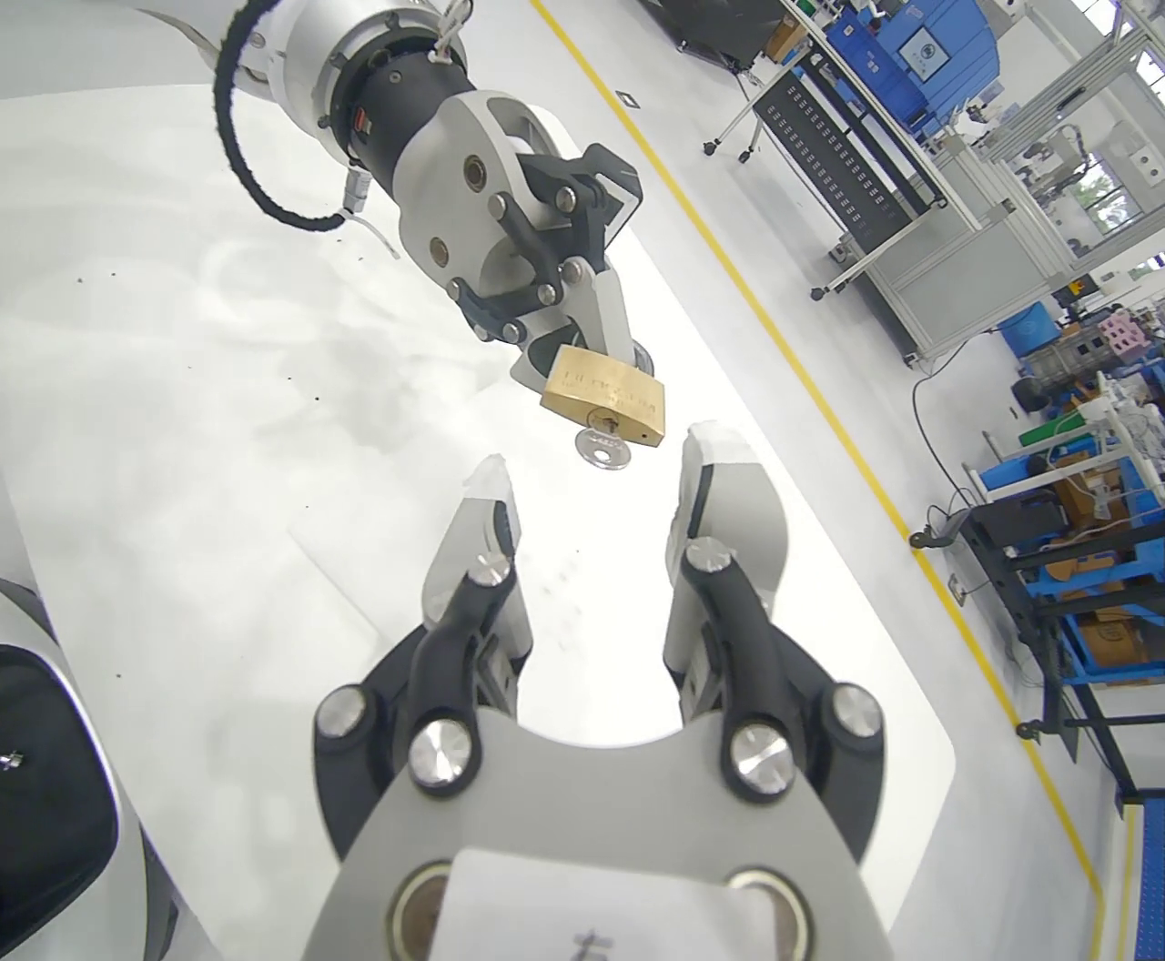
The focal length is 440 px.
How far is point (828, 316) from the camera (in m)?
2.559
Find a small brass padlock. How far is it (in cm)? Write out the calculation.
Location: (604, 392)
Edges: (550, 374), (665, 416)
Apparent size = √((665 - 550)² + (416 - 374)²) = 122 px
Physical size ≈ 4.5 cm
Distance = focal length × physical size / apparent size = 440 × 4.5 / 122 = 16.2 cm
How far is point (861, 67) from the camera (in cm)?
198.2
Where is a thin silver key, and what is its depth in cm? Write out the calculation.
Location: (604, 448)
Edges: (576, 441), (630, 460)
Apparent size = √((630 - 576)² + (460 - 441)²) = 57 px
Physical size ≈ 2.3 cm
Distance = focal length × physical size / apparent size = 440 × 2.3 / 57 = 17.8 cm
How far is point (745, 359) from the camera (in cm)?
195.3
